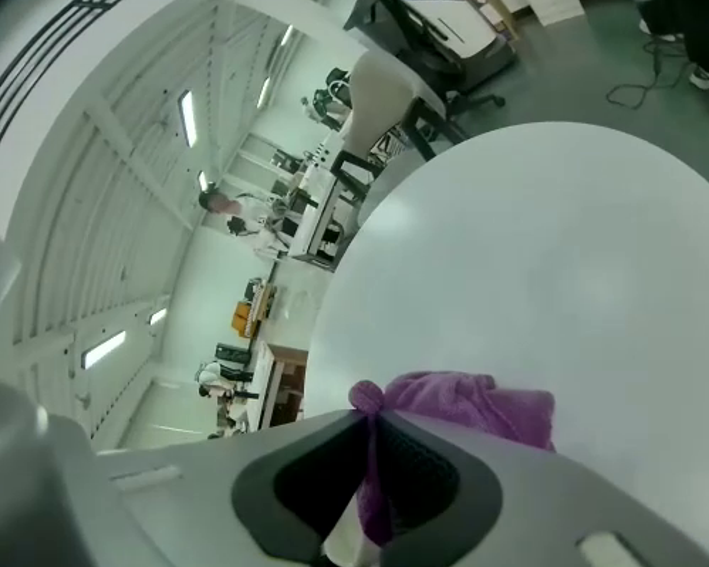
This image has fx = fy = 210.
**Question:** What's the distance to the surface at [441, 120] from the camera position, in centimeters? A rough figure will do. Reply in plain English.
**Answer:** It's roughly 52 cm from the lens.

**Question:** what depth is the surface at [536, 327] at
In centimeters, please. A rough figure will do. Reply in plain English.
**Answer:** Maybe 12 cm.

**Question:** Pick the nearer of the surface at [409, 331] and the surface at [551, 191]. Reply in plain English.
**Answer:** The surface at [551, 191].

